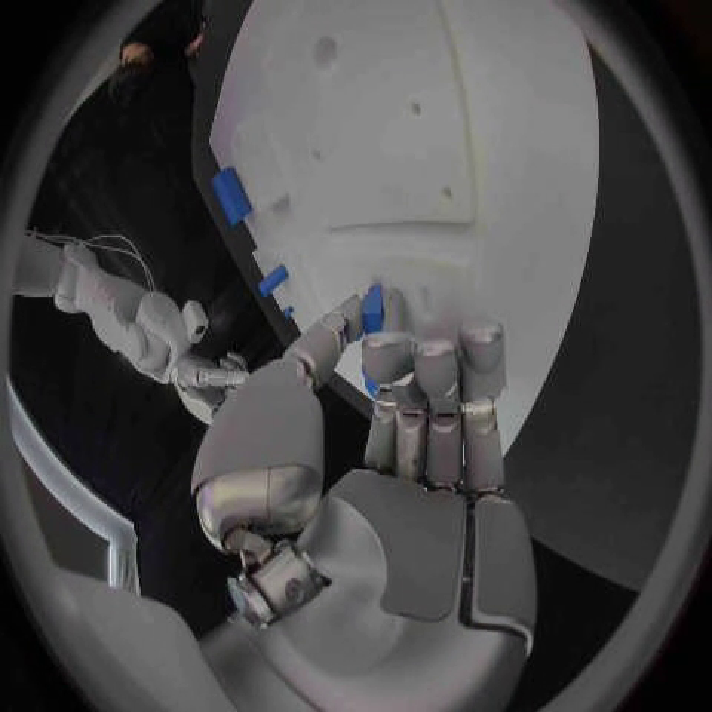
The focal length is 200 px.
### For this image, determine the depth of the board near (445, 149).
About 62 millimeters from the camera.

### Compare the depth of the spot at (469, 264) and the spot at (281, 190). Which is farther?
That's the spot at (281, 190).

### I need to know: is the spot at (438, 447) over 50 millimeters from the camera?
yes

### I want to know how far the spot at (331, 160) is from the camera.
The camera is 102 millimeters from the spot at (331, 160).

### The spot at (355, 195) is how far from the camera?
That's 108 millimeters.

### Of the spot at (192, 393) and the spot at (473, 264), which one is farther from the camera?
The spot at (192, 393).

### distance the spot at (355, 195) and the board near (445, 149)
Around 60 millimeters, point to point.

